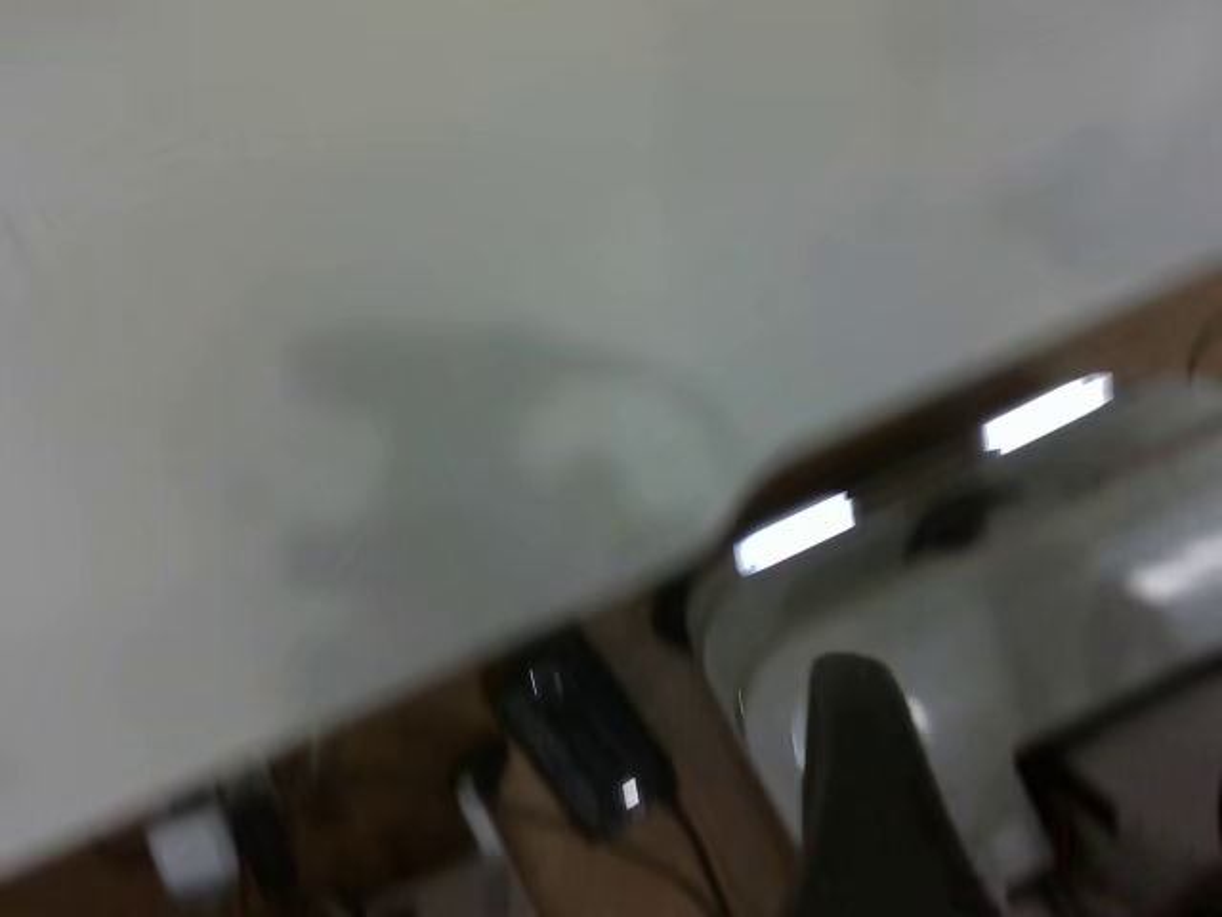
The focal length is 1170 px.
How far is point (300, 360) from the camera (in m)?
0.46
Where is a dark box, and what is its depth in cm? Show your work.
Position in the image: (583, 734)
Edge pixels: (540, 773), (632, 705)
Size in the image = √((632 - 540)² + (773 - 705)²) = 114 px
Physical size ≈ 12.8 cm
Depth = focal length · physical size / size in the image = 1170 · 12.8 / 114 = 131.4 cm
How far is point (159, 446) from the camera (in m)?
0.46
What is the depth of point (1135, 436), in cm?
100.3
